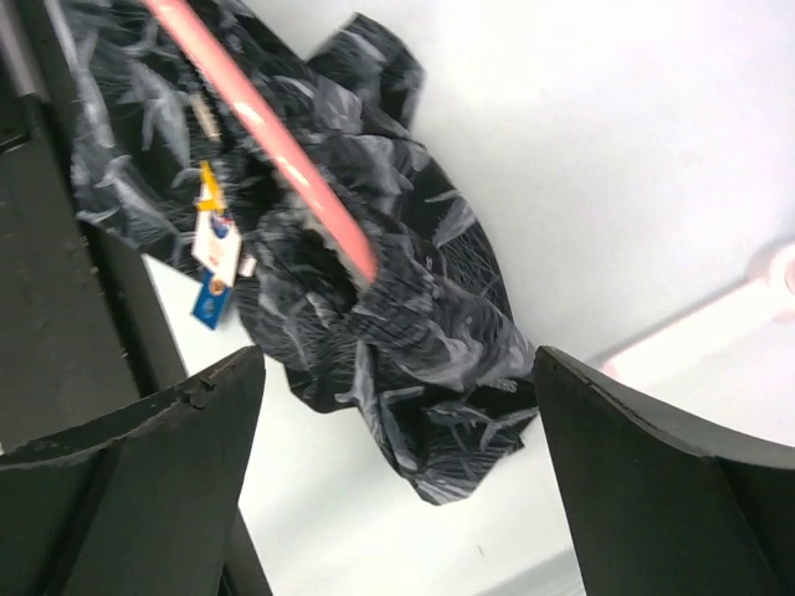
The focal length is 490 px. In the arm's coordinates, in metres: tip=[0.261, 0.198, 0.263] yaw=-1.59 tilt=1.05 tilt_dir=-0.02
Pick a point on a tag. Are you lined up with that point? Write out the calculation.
Tag: pixel (214, 294)
Where the gripper would land if lowered straight down: (403, 368)
Gap right in the picture ≈ -0.151 m
Gap up in the picture ≈ 0.060 m
Picture right, in the arm's axes = (cos(yaw), sin(yaw)) = (cos(-1.59), sin(-1.59)) = (-0.019, -1.000)
Picture up, in the arm's axes = (-sin(yaw), cos(yaw)) = (1.000, -0.019)
Move = gap right × picture right + gap up × picture up = -0.151 × (-0.019, -1.000) + 0.060 × (1.000, -0.019) = (0.063, 0.150) m
New position = tip + move = (0.261, 0.198) + (0.063, 0.150) = (0.324, 0.348) m
Distance to move = √(0.063² + 0.150²) = 0.163 m
Lined up (within 0.02 m)? 0.163 ≥ 0.02, so no
